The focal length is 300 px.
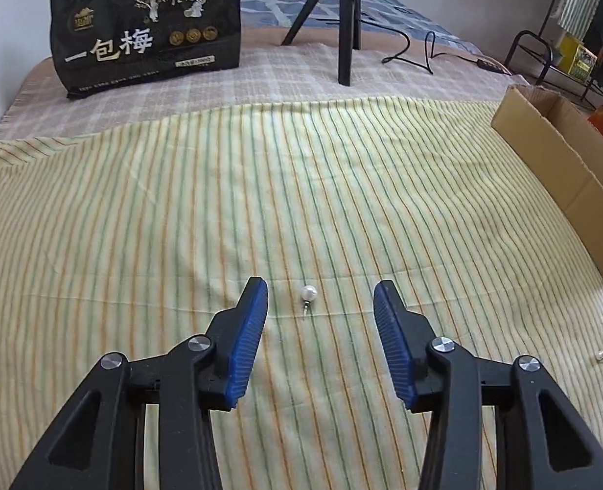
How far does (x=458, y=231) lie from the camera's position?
0.20m

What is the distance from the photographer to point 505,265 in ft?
0.63

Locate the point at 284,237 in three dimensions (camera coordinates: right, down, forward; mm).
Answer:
(-10, -5, 187)

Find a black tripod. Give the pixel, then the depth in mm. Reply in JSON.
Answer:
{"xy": [346, 0], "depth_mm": 266}

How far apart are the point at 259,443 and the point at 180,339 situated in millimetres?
66

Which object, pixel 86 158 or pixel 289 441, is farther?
pixel 86 158

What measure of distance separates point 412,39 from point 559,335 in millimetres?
569

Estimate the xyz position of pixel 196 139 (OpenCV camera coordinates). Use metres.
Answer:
(-0.088, -0.085, 0.228)

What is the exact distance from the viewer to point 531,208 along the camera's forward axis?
0.23m

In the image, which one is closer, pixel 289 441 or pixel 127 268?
pixel 289 441

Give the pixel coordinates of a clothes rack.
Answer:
(600,9)

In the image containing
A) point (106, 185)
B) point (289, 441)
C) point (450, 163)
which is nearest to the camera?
point (289, 441)

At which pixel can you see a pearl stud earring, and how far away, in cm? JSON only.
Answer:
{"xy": [308, 292], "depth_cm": 16.7}

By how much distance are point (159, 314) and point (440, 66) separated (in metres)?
0.52

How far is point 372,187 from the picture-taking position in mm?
219

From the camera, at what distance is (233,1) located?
252mm

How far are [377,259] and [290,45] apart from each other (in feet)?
1.19

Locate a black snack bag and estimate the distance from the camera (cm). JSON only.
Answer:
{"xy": [148, 21], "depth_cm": 23.3}

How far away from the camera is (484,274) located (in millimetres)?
186

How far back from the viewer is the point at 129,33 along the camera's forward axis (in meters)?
0.23

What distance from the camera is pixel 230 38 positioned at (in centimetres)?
28.4
